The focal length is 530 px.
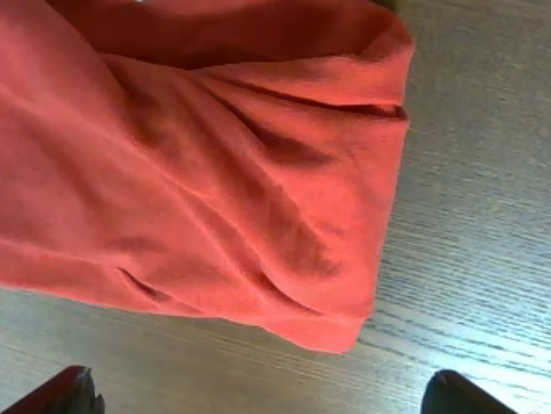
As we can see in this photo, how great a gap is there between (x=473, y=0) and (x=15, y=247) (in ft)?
0.810

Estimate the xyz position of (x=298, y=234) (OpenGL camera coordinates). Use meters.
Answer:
(0.009, -0.011, -0.204)

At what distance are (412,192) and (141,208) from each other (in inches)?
4.74

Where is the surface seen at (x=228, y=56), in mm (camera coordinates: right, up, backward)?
(-20, 63, -219)

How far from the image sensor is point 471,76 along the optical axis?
217mm

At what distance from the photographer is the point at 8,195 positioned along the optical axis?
0.778 ft

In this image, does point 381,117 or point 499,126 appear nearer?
point 381,117

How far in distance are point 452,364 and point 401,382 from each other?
2.8 cm

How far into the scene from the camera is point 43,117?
211 mm

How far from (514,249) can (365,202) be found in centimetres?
8.5

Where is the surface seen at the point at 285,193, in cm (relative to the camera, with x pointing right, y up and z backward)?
(0.4, 0.5, -19.8)

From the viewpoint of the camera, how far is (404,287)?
25.7 centimetres

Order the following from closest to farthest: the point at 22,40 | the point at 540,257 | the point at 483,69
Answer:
the point at 22,40 < the point at 483,69 < the point at 540,257

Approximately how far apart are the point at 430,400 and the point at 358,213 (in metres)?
0.115

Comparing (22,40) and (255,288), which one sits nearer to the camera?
(22,40)

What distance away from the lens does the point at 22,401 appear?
0.249 ft

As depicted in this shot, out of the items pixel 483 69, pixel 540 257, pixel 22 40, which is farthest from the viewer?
pixel 540 257

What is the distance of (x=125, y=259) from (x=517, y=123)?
0.594 ft

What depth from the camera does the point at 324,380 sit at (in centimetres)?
28.6

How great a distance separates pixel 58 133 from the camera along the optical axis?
0.217 m

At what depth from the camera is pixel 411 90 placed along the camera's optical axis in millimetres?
223

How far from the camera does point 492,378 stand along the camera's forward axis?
268 mm

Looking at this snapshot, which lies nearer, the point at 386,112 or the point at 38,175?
the point at 386,112
